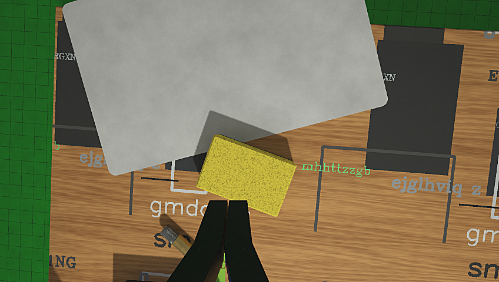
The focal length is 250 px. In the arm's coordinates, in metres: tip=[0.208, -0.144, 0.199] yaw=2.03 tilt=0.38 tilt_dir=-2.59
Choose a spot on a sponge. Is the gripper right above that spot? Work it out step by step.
Sponge: pixel (246, 174)
Where the gripper would land: (248, 159)
Gap right in the picture ≈ -0.003 m
Gap up in the picture ≈ -0.017 m
Picture right, in the arm's axes = (cos(yaw), sin(yaw)) = (cos(2.03), sin(2.03)) = (-0.443, 0.896)
Picture up, in the arm's axes = (-sin(yaw), cos(yaw)) = (-0.896, -0.443)
Move = gap right × picture right + gap up × picture up = -0.003 × (-0.443, 0.896) + (-0.017) × (-0.896, -0.443) = (0.017, 0.005) m
Target = tip + move = (0.208, -0.144) + (0.017, 0.005) = (0.225, -0.139) m
Distance to move = √(0.017² + 0.005²) = 0.018 m
Lined up (within 0.02 m)? 0.018 < 0.02, so yes
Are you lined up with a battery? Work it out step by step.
Battery: pixel (176, 239)
Where the gripper would land: (248, 159)
Gap right in the picture ≈ -0.086 m
Gap up in the picture ≈ -0.096 m
Picture right, in the arm's axes = (cos(yaw), sin(yaw)) = (cos(2.03), sin(2.03)) = (-0.443, 0.896)
Picture up, in the arm's axes = (-sin(yaw), cos(yaw)) = (-0.896, -0.443)
Move = gap right × picture right + gap up × picture up = -0.086 × (-0.443, 0.896) + (-0.096) × (-0.896, -0.443) = (0.124, -0.035) m
Target = tip + move = (0.208, -0.144) + (0.124, -0.035) = (0.332, -0.179) m
Distance to move = √(0.124² + (-0.035)²) = 0.129 m
Lined up (within 0.02 m)? 0.129 ≥ 0.02, so no
